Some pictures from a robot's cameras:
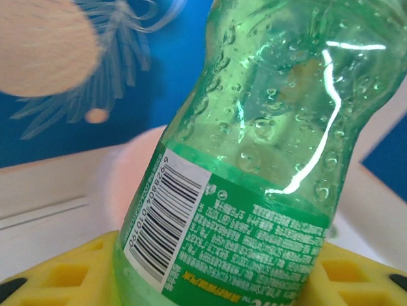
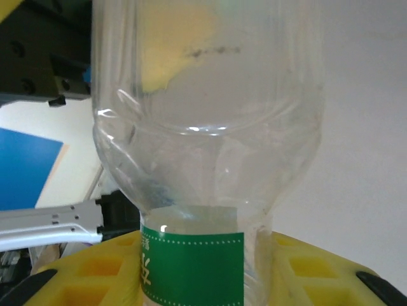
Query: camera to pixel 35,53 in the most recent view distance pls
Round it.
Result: Around 11 centimetres.
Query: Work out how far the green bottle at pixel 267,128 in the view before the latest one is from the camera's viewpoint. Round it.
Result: It's about 6 centimetres away.
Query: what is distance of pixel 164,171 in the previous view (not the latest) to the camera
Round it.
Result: Approximately 6 centimetres.
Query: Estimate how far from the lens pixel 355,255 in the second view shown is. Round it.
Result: About 31 centimetres from the camera.
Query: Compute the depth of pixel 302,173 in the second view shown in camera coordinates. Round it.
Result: It's 36 centimetres away.
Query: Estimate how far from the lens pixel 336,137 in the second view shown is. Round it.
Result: I'd say 35 centimetres.
